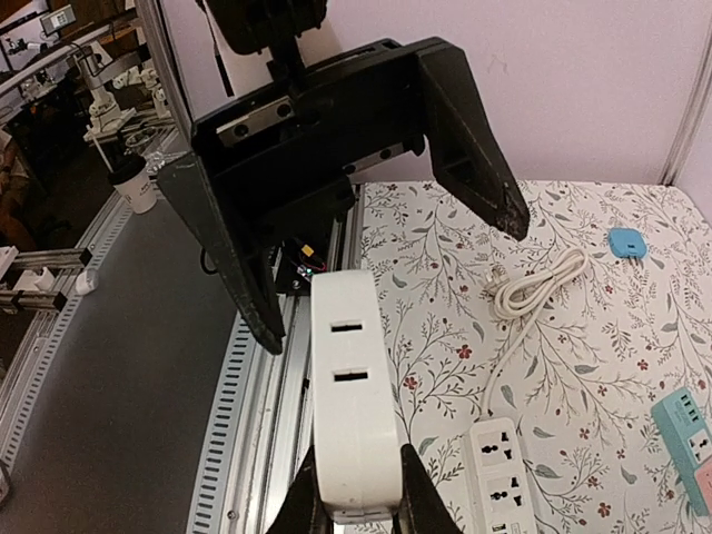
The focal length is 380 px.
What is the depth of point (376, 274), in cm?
53.8
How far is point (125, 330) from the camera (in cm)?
50.6
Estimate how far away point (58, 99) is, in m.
2.511
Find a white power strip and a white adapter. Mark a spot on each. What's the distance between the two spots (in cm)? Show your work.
White power strip: pixel (501, 495), depth ≈ 29.7 cm
White adapter: pixel (357, 450), depth ≈ 6.8 cm
Difference across the image ≈ 22.8 cm
Depth difference = 29.7 − 6.8 = 22.9 cm
Straight-line distance = √(difference across the image² + depth difference²) = √(22.8² + 22.9²) = 32.3 cm
